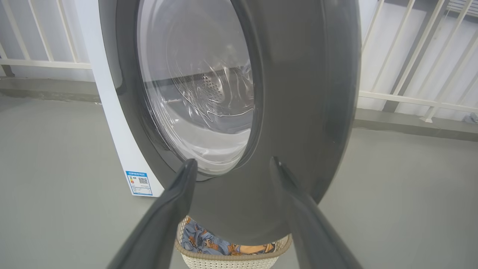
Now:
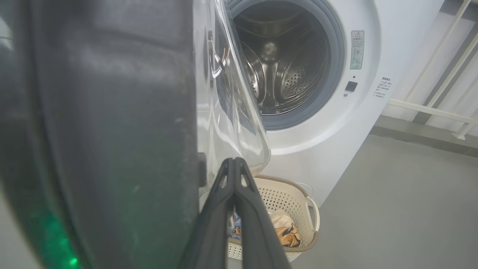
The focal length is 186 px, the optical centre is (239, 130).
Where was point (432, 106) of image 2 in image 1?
[398, 93]
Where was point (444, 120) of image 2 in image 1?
[412, 105]
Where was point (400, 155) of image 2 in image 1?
[373, 144]
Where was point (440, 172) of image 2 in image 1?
[413, 155]
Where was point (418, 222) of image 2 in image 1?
[396, 207]
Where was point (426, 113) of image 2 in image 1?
[394, 100]
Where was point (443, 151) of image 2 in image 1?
[414, 136]
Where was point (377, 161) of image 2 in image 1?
[352, 152]
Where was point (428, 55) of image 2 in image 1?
[388, 46]
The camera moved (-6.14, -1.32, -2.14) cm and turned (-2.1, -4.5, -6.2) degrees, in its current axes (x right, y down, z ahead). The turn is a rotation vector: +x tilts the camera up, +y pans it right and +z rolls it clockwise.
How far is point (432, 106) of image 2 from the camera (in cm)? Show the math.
Match in image 1: (398, 93)
Lens distortion: too large to triangulate
Depth by eye ~ 126.7 cm
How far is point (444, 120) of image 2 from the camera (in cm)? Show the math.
Match in image 1: (412, 105)
Lens distortion: too large to triangulate
Depth by eye ~ 132.3 cm
